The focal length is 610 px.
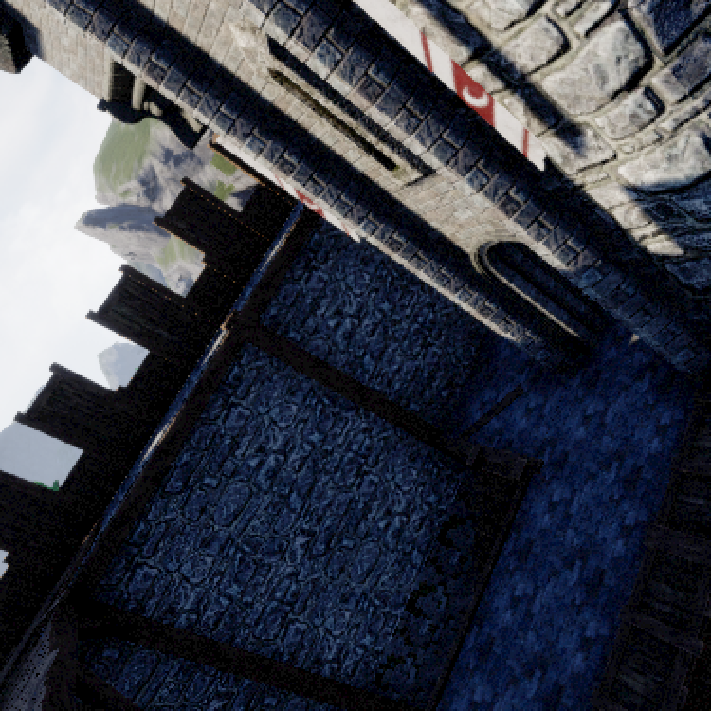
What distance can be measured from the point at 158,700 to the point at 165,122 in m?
9.57

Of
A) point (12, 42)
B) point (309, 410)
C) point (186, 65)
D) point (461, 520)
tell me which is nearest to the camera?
point (186, 65)

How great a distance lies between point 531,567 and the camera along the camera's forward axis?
9.06 metres

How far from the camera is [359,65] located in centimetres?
577

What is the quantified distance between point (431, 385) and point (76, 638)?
7387mm

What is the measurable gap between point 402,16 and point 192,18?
10.9ft

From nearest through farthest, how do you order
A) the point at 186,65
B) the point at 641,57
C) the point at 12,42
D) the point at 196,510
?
the point at 641,57 → the point at 186,65 → the point at 12,42 → the point at 196,510

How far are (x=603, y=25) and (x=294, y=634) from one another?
11.3 meters

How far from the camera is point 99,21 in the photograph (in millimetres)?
7688

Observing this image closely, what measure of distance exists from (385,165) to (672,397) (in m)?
5.22

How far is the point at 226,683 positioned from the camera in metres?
11.6

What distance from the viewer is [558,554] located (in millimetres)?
8736

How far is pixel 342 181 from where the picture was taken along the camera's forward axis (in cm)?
880

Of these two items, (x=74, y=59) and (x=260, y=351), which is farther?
(x=260, y=351)

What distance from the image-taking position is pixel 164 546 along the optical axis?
11205 millimetres

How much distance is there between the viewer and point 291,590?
12037 millimetres

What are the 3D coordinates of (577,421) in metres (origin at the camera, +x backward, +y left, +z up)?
(-9.72, -3.72, -1.09)

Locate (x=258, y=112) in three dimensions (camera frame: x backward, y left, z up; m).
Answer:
(-8.35, 1.26, 3.33)

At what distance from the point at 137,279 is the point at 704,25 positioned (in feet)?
33.2

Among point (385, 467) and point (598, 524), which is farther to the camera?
point (385, 467)

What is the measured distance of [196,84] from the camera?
804 centimetres

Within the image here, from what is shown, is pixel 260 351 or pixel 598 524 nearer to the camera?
pixel 598 524

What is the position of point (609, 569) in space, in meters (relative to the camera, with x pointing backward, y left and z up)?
(-7.85, -3.41, -2.84)
